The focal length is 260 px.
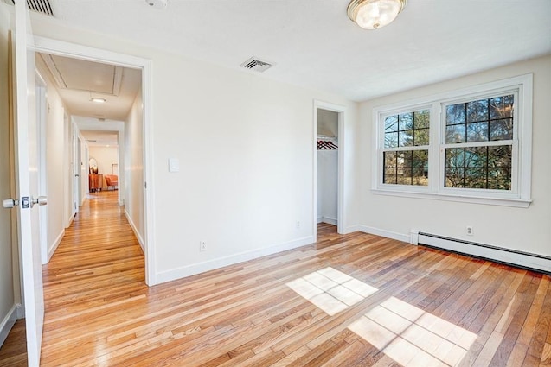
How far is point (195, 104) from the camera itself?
2.74 m

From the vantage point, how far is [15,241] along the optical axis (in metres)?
1.96

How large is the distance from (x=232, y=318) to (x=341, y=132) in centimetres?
335

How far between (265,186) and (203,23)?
192 centimetres

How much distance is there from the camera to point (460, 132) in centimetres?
344

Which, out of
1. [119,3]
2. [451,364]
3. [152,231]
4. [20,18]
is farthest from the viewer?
[152,231]

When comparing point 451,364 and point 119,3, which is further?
point 119,3

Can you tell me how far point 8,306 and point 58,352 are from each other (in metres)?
0.64

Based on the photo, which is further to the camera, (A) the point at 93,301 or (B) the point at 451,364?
(A) the point at 93,301

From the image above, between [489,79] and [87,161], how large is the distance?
1238 cm

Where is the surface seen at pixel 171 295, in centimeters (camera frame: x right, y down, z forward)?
(-94, 102, 233)

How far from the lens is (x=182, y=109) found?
2.67 meters

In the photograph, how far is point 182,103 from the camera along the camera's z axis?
8.73ft

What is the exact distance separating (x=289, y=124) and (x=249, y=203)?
1238 mm

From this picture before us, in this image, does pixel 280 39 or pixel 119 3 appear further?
pixel 280 39

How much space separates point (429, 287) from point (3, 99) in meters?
3.86

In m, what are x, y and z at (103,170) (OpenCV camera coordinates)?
(-8.93, -0.68, 13.34)

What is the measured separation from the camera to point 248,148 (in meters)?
3.19

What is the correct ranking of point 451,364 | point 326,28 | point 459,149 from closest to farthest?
point 451,364 < point 326,28 < point 459,149

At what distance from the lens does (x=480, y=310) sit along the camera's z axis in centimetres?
210

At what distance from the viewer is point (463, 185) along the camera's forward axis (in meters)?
3.44

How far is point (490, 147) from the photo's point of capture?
10.4ft

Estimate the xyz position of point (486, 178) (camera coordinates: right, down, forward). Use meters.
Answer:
(2.67, -0.07, 3.24)
